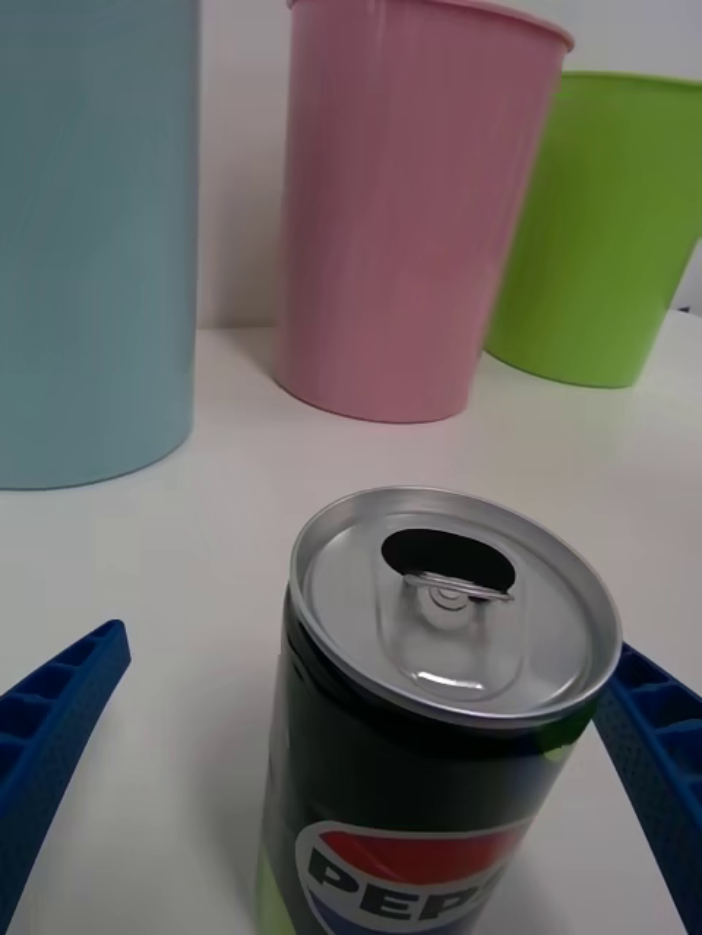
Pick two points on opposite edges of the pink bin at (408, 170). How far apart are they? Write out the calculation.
Physical size: about 14.1 cm
Opposite edges: (284, 205), (517, 214)
Size in the image = sqrt((517 - 284)^2 + (214 - 205)^2) = 233 px
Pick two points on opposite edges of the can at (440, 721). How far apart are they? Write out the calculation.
Physical size: about 4.8 cm
Opposite edges: (275, 704), (578, 736)
Size in the image = sqrt((578 - 275)^2 + (736 - 704)^2) = 305 px
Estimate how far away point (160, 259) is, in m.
0.26
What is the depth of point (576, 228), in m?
0.44
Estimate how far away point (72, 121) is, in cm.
20.3
